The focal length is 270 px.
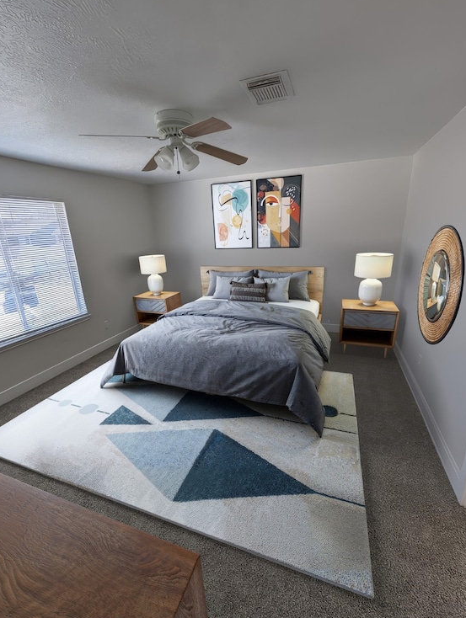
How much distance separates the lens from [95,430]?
7.36 feet

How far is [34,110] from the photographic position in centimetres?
184

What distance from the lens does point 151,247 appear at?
4.76 m

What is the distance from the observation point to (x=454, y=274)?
1927mm

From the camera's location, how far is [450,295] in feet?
6.48

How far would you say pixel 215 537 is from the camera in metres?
1.41

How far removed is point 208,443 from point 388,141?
10.8 feet

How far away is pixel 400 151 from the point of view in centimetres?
313

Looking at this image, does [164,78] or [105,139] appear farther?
[105,139]

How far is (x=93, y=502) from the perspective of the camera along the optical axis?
1.64m

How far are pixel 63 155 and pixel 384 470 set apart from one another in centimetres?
390

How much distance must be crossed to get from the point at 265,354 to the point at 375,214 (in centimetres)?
267

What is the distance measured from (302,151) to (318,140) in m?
0.38

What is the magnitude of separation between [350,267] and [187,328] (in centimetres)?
251

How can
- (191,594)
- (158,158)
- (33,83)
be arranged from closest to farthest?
(191,594)
(33,83)
(158,158)

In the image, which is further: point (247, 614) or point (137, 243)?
point (137, 243)

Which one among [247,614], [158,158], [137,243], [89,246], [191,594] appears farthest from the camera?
[137,243]

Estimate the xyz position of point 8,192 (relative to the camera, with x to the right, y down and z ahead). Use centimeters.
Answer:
(-224, -116, 276)

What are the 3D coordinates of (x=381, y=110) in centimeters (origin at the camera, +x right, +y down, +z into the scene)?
(109, -146, 207)

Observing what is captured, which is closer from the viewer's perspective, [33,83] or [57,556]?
[57,556]

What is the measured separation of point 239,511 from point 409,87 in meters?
2.76

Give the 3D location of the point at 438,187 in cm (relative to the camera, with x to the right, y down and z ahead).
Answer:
(179, -105, 242)

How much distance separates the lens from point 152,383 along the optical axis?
115 inches
